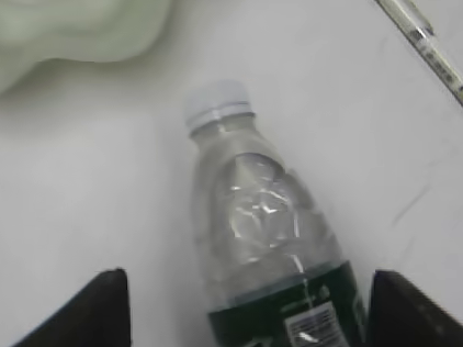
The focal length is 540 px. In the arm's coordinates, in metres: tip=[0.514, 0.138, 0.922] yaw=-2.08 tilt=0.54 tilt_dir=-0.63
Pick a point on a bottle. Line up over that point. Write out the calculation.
Bottle: pixel (284, 302)
Where the gripper would land: (221, 282)
Offset right in the picture ~ 0.025 m
Offset up in the picture ~ -0.006 m
Picture right, in the arm's axes = (cos(yaw), sin(yaw)) = (cos(-2.08), sin(-2.08)) = (-0.487, -0.873)
Picture up, in the arm's axes = (-sin(yaw), cos(yaw)) = (0.873, -0.487)
Move = offset right * picture right + offset up * picture up = 0.025 * (-0.487, -0.873) + (-0.006) * (0.873, -0.487) = (-0.017, -0.019) m
Target = tip + move = (0.514, 0.138) + (-0.017, -0.019) = (0.497, 0.119) m
Distance to move = sqrt((-0.017)**2 + (-0.019)**2) = 0.025 m
Lined up before the move (within 0.02 m)? 0.025 >= 0.02, so no
